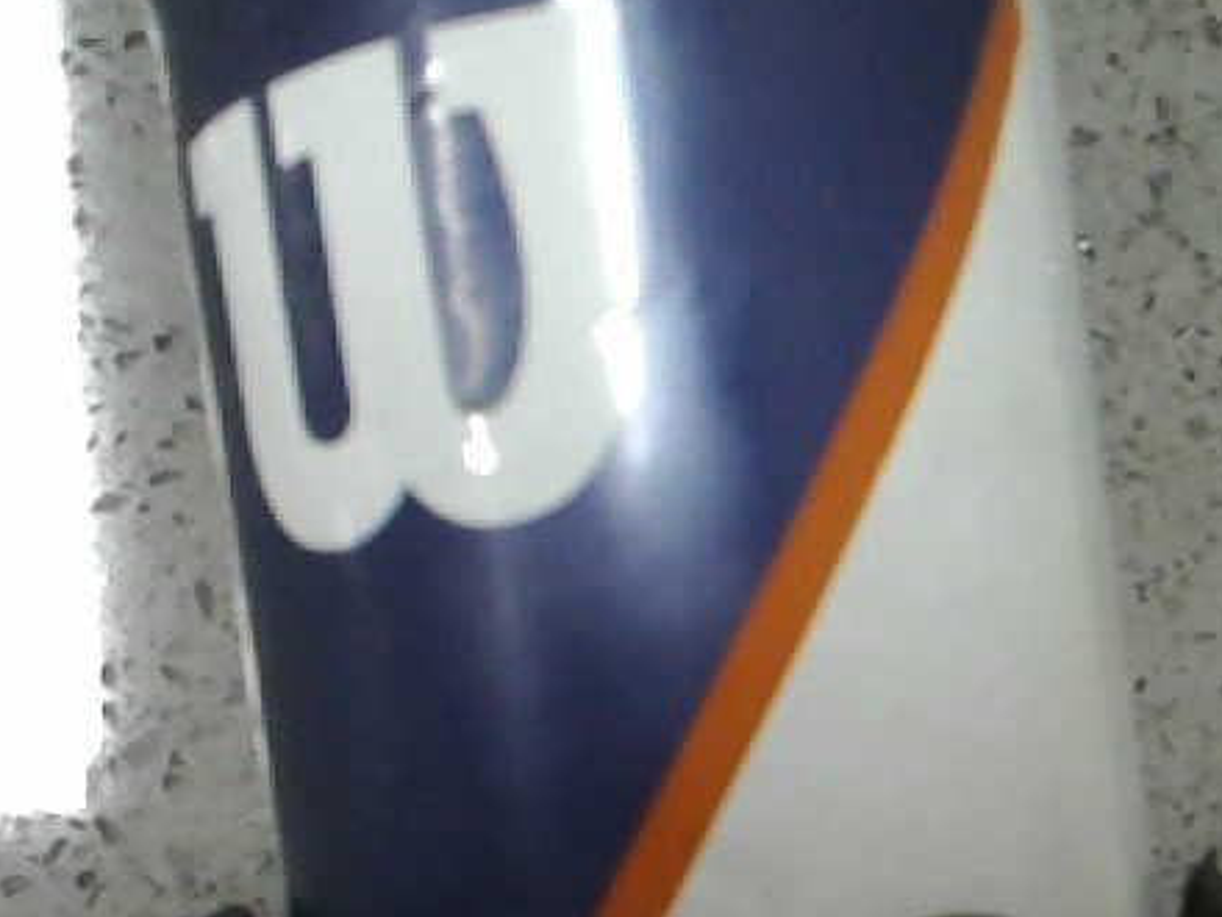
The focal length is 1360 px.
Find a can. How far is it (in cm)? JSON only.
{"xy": [645, 401], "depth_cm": 8.2}
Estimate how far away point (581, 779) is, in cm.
8.4
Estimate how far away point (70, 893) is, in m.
0.143
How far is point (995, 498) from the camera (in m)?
0.089
